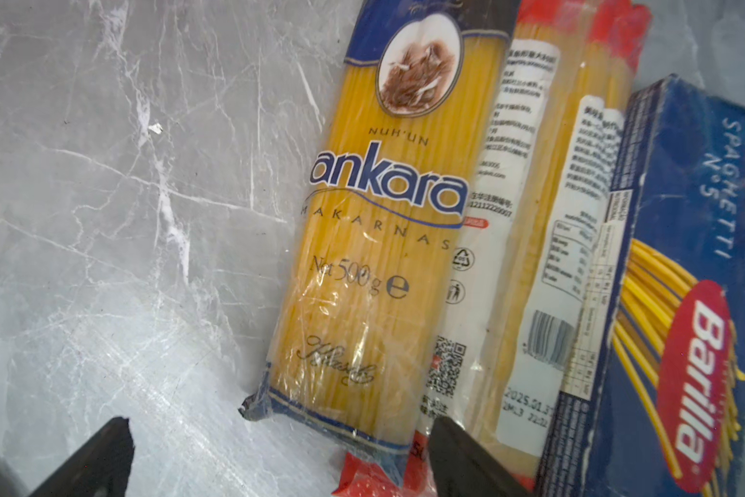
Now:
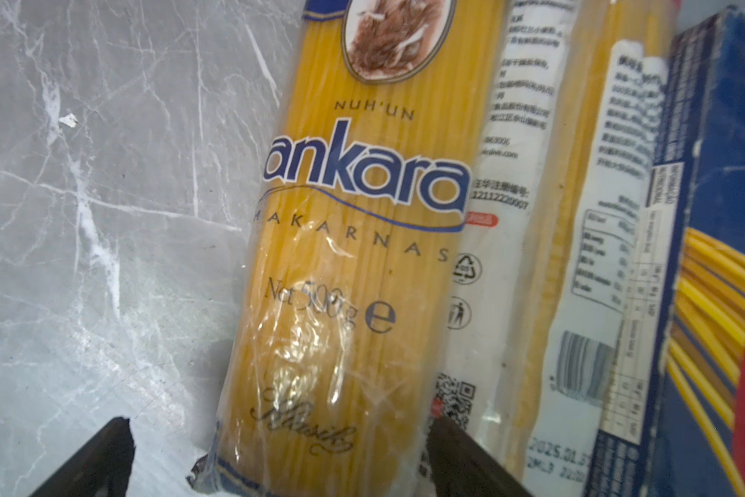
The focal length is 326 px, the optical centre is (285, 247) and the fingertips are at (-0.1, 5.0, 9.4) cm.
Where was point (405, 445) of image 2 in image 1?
[412, 381]
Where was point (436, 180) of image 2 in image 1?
[443, 190]
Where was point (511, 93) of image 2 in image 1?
[502, 129]
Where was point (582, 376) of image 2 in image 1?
[547, 345]
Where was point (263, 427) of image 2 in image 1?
[306, 363]
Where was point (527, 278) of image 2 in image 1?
[508, 268]
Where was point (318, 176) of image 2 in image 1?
[354, 182]
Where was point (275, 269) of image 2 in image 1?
[318, 250]
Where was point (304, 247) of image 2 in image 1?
[342, 234]
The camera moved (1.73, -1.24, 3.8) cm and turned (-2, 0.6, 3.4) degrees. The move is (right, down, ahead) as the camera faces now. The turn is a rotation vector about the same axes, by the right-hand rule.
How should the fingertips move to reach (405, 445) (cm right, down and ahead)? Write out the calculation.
In image 1: (412, 381)
Lens distortion: small
With the camera's turn undone = (412, 381) rotated by (2, -0.6, -3.4) degrees = (414, 360)
Shift in y = 360 - 445 = -85 px
Pixels from centre = 360 - 247 = 113 px
Depth = (focal length * move down - pixels from centre * move ahead) / shift = (326 * (-1.24) - 113 * 3.8) / (-85) = (-404.24 - 429.4) / (-85) = -833.64 / (-85) = 9.8 cm
Right of the camera ~ 3.6 cm
Down from the camera ~ 5.6 cm
From the fingertips = (right, down, depth) - fingertips = (3.6, 5.6, 9.8) - (-0.1, 5.0, 9.4) = (3.7, 0.6, 0.4) cm
Between the fingers? maybe
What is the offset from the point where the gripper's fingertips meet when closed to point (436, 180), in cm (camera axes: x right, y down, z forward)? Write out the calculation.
In image 1: (443, 190)
Lens distortion: small, but non-square pixels can throw off triangulation
Depth by eye ~ 10.7 cm
Right of the camera = (x - centre x) * depth / focal length = (436 - 285) * 10.7 / 326 = 5.0 cm
Down from the camera = (y - centre y) * depth / focal length = (180 - 247) * 10.7 / 326 = -2.2 cm
From the fingertips = (right, down, depth) - fingertips = (5.0, -2.2, 10.7) - (-0.1, 5.0, 9.4) = (5.1, -7.2, 1.3) cm
Between the fingers? no
